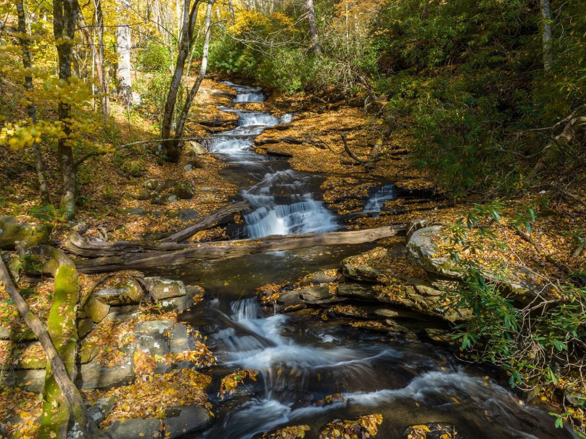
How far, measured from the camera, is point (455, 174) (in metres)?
6.22

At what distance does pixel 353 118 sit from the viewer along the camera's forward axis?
16.4 meters

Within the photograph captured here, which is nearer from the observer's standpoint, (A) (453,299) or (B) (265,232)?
(A) (453,299)

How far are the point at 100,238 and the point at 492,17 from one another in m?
15.7

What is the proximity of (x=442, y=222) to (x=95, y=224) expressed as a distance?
797 centimetres

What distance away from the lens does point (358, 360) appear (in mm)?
5223

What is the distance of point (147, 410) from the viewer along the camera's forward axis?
13.7 ft

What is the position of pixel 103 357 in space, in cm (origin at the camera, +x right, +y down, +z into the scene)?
(-277, 202, 470)

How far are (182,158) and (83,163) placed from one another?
13.2 ft

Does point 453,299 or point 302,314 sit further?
point 302,314

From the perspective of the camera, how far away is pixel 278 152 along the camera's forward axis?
14706mm

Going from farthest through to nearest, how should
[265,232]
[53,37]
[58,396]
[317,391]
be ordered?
[265,232], [53,37], [317,391], [58,396]

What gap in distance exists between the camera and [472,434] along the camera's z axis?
3902 mm

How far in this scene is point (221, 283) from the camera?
23.1ft

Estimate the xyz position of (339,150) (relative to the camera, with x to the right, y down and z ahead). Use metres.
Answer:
(2.19, -3.23, 14.65)

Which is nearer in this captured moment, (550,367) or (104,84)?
(550,367)

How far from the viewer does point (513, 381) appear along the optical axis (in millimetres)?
3568

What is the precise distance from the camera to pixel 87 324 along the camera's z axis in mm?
5012

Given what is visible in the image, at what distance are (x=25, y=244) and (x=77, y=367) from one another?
2.46m

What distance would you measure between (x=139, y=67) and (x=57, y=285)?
57.9 ft

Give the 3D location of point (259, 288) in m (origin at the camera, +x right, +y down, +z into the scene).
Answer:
(-0.71, 1.49, 6.81)

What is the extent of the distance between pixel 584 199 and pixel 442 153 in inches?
99.8

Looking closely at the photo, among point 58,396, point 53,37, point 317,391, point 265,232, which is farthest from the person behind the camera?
point 265,232
